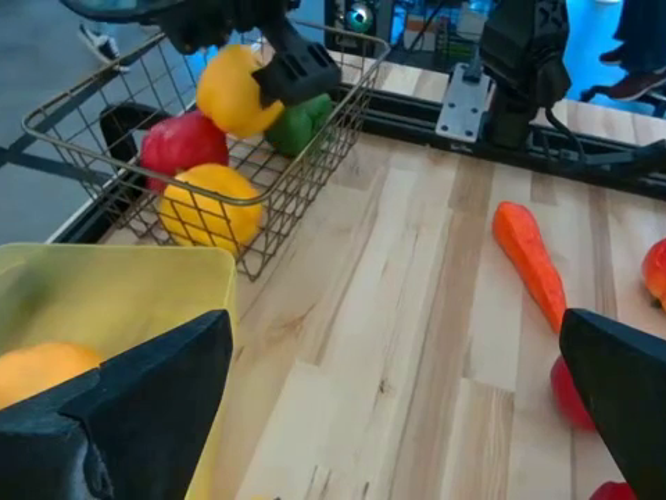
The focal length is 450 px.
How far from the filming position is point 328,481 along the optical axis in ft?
1.004

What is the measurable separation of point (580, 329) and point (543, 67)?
0.426 metres

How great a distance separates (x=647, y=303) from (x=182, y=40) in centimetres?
45.4

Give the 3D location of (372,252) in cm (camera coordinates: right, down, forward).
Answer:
(3.9, 0.2, 44.3)

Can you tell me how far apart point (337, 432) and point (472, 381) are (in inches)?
4.54

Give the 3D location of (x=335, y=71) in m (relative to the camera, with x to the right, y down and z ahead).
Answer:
(0.002, -0.140, 0.354)

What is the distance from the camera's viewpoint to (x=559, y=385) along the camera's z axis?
1.048 ft

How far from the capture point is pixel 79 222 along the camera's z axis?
1.426 ft

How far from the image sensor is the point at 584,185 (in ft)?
1.697

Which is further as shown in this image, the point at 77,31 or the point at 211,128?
the point at 77,31

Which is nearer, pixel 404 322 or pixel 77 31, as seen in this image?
pixel 404 322

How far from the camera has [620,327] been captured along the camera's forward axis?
0.090 metres

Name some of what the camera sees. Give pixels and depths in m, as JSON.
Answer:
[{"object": "red pepper", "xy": [182, 143], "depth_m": 0.430}]

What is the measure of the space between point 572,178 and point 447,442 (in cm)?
36.3

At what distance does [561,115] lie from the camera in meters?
0.611

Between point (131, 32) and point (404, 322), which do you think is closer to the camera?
point (404, 322)

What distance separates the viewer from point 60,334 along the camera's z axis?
0.376 metres

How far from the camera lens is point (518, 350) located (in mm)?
373
